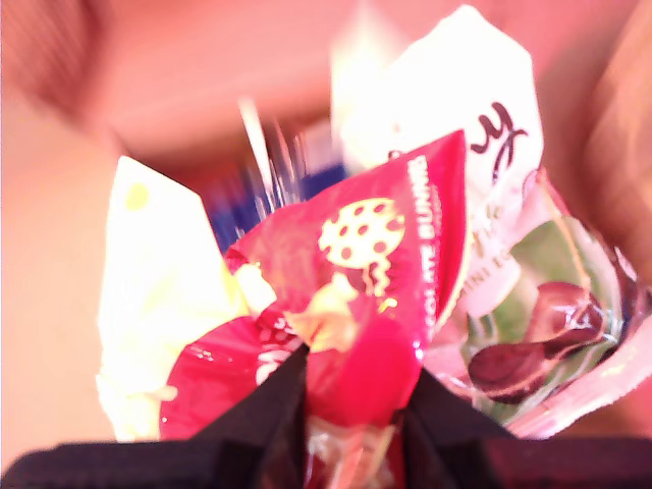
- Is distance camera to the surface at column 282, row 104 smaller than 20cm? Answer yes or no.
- No.
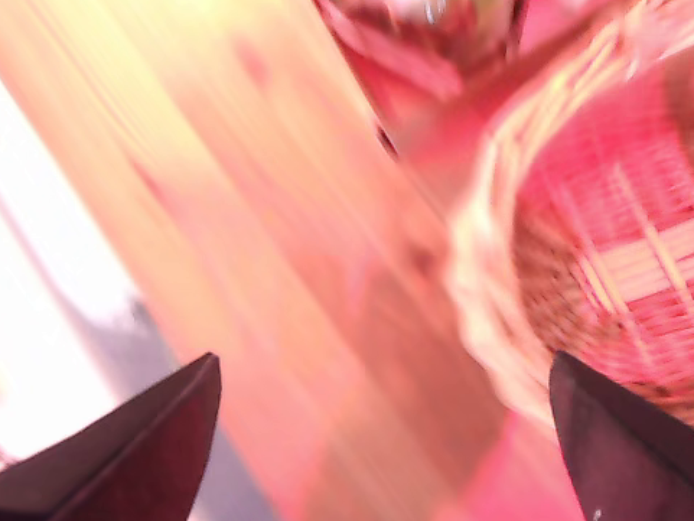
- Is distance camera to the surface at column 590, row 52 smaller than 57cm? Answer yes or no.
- Yes.
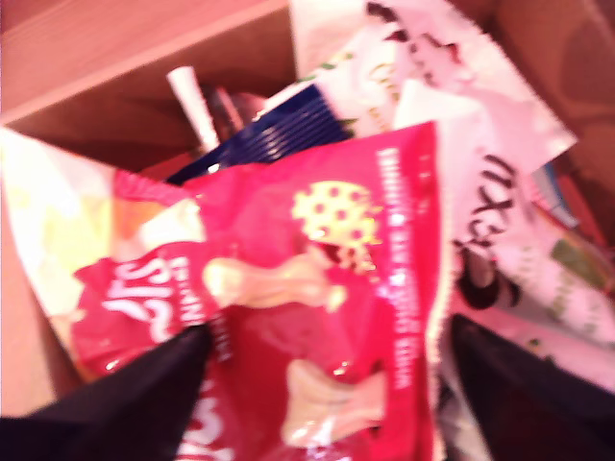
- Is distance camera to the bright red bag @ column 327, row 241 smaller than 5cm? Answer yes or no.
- No.
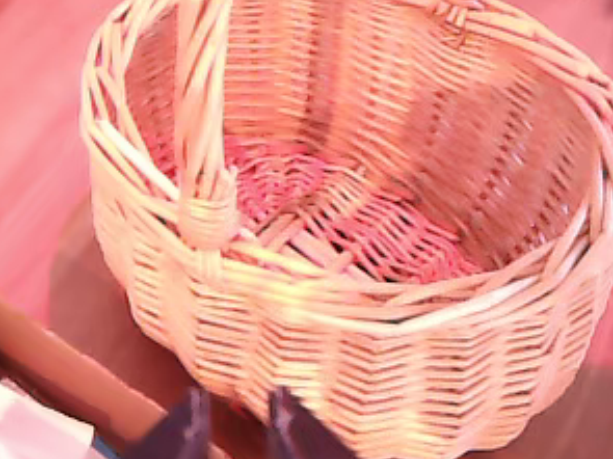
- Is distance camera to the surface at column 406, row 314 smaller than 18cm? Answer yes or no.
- No.
